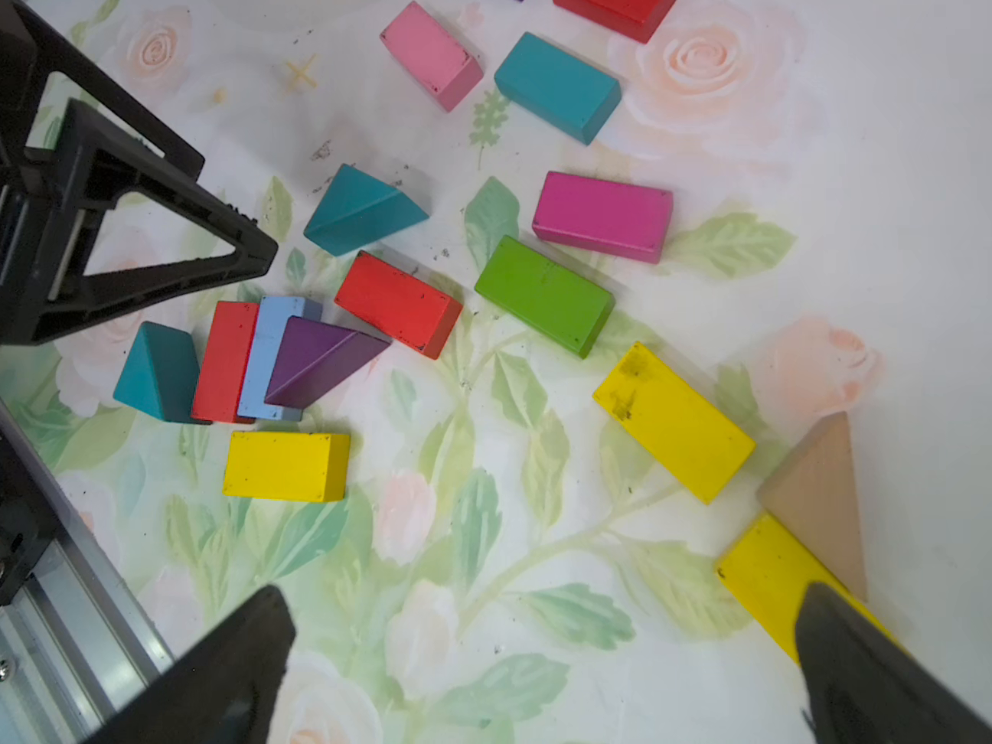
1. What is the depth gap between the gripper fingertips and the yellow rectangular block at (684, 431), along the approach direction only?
10.0cm
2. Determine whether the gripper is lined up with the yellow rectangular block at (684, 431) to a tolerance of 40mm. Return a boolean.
false
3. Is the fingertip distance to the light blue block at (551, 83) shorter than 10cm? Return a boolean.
false
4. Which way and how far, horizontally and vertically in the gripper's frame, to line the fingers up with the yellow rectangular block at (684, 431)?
right by 5.5cm, down by 4.1cm
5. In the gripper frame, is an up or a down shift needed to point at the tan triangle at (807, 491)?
down
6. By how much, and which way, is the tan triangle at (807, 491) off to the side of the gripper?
right by 9.0cm
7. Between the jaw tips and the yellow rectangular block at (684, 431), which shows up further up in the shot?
the yellow rectangular block at (684, 431)
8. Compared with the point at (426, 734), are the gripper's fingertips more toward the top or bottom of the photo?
top
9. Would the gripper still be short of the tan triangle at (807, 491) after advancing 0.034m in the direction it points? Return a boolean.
true
